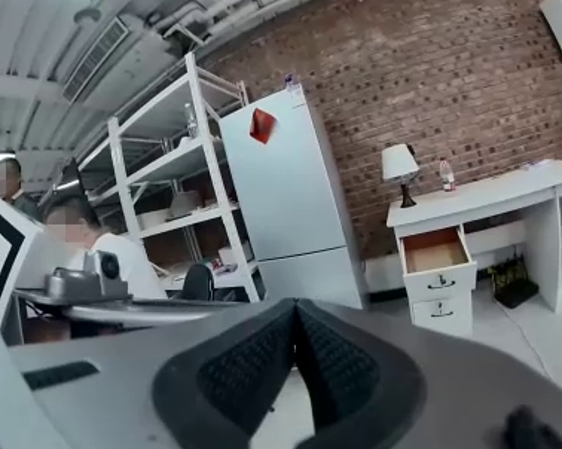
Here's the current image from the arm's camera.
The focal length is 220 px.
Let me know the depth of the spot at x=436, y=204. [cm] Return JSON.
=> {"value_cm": 105}
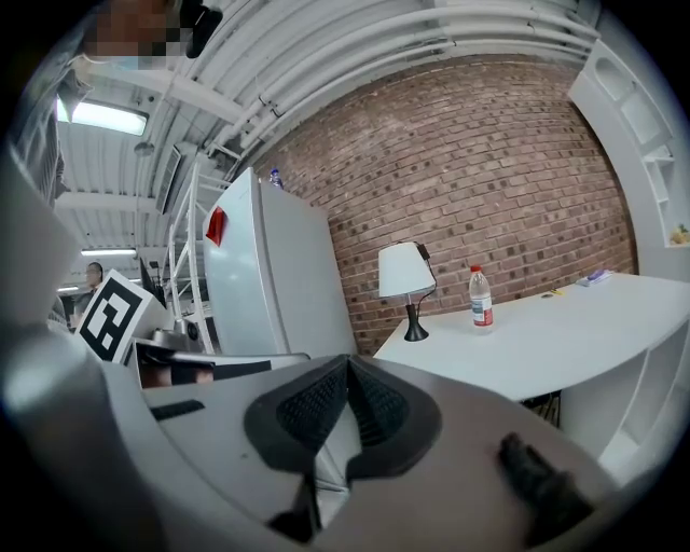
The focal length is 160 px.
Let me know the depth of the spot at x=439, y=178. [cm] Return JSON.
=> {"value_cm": 78}
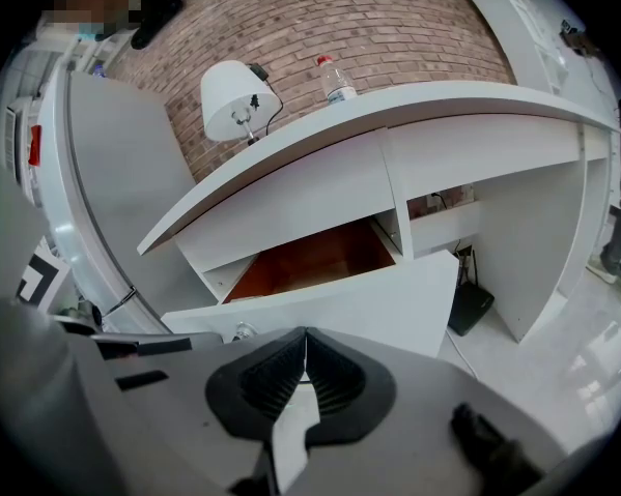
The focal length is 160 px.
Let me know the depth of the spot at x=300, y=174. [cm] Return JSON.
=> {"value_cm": 15}
